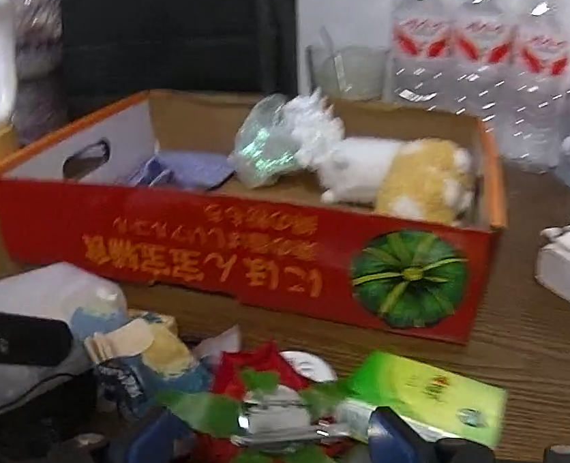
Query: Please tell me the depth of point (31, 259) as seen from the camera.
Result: Roughly 0.334 metres from the viewpoint.
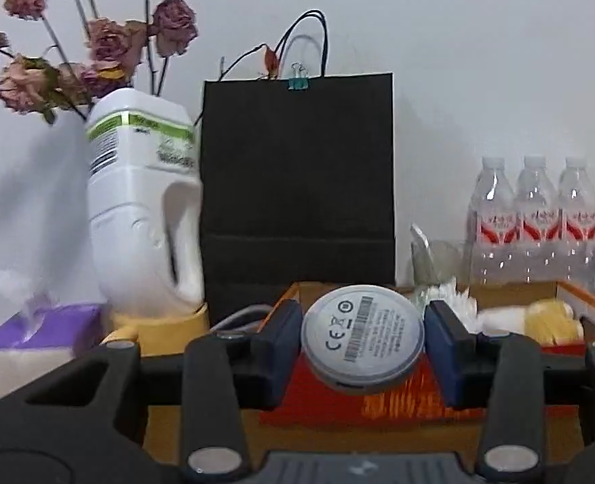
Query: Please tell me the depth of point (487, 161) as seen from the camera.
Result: Roughly 0.655 metres from the viewpoint.
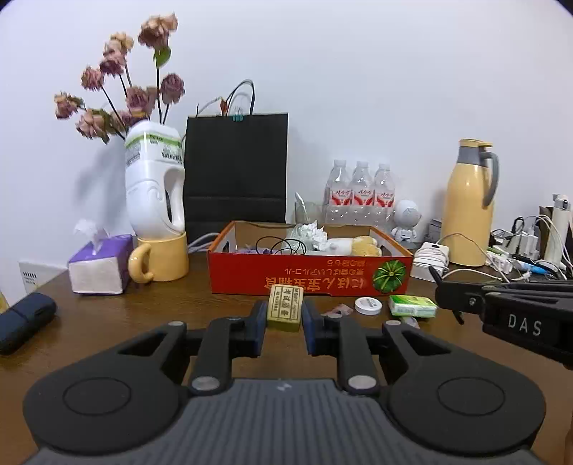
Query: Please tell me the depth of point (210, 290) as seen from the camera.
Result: Roughly 0.425 metres from the viewpoint.
